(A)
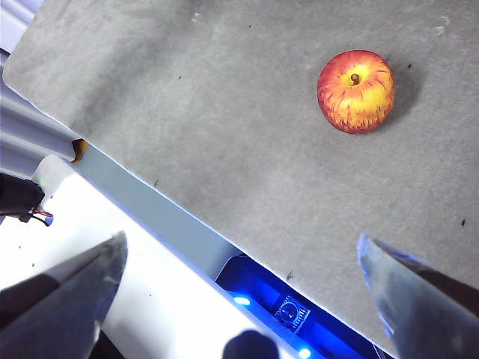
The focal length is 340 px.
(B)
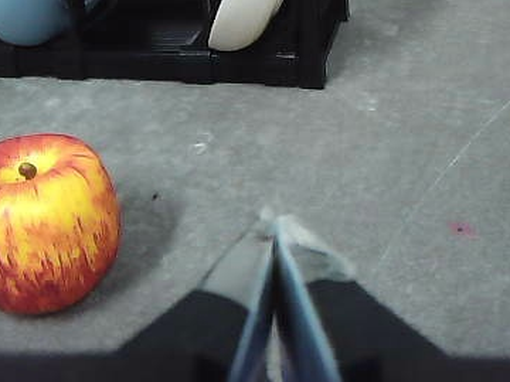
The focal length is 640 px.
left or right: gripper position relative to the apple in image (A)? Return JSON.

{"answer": "left"}

